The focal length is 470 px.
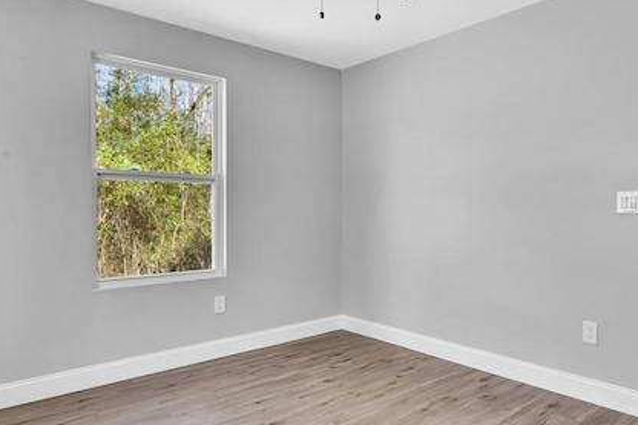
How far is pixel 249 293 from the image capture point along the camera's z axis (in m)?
3.98

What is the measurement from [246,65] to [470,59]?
1.78 metres

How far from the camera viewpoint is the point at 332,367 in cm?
344

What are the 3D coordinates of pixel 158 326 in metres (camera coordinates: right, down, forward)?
(-1.11, 0.81, 3.55)

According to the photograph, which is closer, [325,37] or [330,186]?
[325,37]

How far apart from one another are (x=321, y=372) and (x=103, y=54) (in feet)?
8.46

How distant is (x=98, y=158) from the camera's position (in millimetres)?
3382

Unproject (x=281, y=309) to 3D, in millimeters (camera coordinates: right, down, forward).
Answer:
(-302, 837, 4155)

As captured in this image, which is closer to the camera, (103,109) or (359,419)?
(359,419)

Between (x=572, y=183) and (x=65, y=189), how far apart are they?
10.3ft

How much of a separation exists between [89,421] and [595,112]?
132 inches

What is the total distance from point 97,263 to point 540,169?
2954 mm

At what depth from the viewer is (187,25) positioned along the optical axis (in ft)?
11.9

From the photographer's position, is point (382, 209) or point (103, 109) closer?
point (103, 109)

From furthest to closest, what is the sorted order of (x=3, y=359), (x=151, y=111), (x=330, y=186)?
(x=330, y=186) → (x=151, y=111) → (x=3, y=359)

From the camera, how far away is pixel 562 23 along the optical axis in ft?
9.16

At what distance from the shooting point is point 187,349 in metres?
3.65

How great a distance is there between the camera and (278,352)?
3.88m

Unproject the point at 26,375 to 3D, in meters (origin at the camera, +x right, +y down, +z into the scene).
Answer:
(-1.71, 0.97, 3.07)

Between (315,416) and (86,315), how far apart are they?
1651mm

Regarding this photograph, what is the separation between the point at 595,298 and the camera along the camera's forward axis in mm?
2598

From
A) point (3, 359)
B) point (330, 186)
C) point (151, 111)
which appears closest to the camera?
point (3, 359)

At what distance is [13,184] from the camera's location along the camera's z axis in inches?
121
